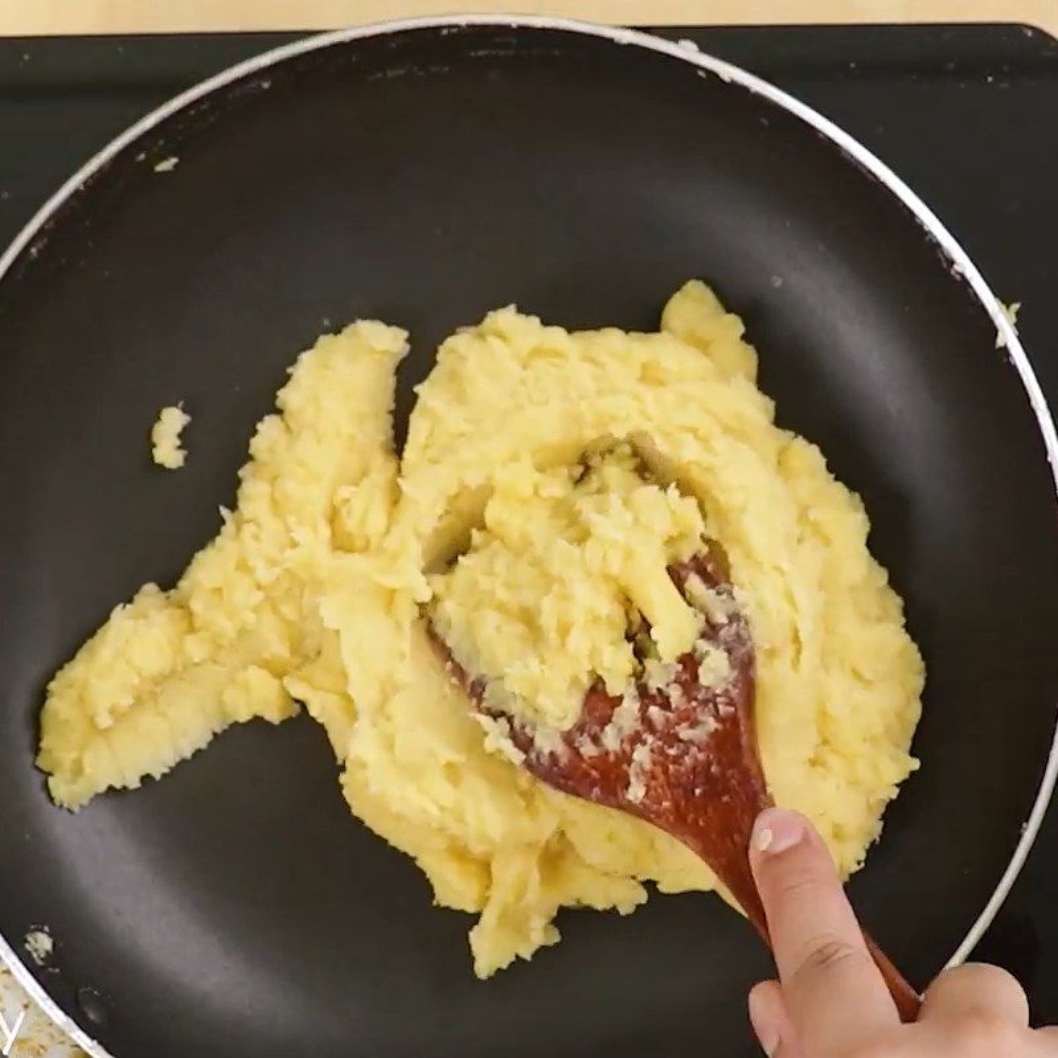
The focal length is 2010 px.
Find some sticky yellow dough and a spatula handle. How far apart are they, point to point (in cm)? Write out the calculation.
Sticky yellow dough: at (397, 541), depth ≈ 47.3 cm
Spatula handle: at (877, 954), depth ≈ 41.1 cm
Gap in the image plane ≈ 13.2 cm
Depth gap = 47.3 - 41.1 = 6.2 cm
Distance = sqrt(gap in the image plane^2 + depth gap^2) = sqrt(13.2^2 + 6.2^2) = 14.6 cm
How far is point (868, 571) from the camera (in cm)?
48.5
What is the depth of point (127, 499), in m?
0.485
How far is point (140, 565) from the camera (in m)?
0.486
